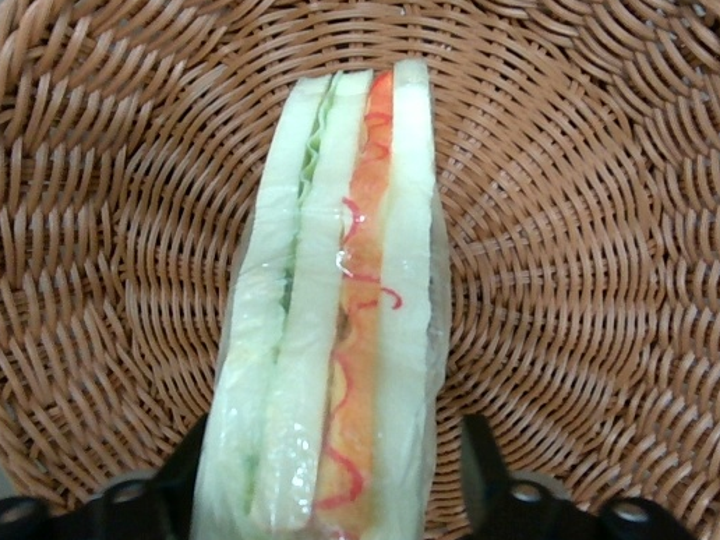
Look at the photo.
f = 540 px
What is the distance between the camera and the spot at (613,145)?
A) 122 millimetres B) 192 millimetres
B) 192 millimetres
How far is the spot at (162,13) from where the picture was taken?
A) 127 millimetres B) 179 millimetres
B) 179 millimetres
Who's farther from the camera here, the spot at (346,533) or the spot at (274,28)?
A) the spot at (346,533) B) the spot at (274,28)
B) the spot at (274,28)
